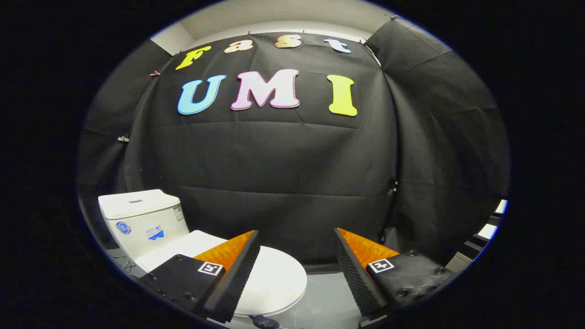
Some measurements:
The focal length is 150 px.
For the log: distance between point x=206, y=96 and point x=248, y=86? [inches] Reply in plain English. A string stretched from point x=206, y=96 to point x=248, y=86 would measure 9.8 inches.
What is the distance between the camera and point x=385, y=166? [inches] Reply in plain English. Seen from the camera, point x=385, y=166 lies at a depth of 29.0 inches.
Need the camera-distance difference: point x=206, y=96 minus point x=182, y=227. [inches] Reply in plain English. Along the viewing axis, point x=206, y=96 lies beyond point x=182, y=227 by 8.1 inches.
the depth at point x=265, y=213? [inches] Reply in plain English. The camera sees point x=265, y=213 at a depth of 27.8 inches.
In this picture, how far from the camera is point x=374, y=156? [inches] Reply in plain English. The camera sees point x=374, y=156 at a depth of 28.6 inches.
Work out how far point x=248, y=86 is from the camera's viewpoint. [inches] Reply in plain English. Point x=248, y=86 has a depth from the camera of 25.8 inches.
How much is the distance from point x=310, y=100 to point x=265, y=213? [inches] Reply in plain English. The distance separating point x=310, y=100 and point x=265, y=213 is roughly 27.2 inches.
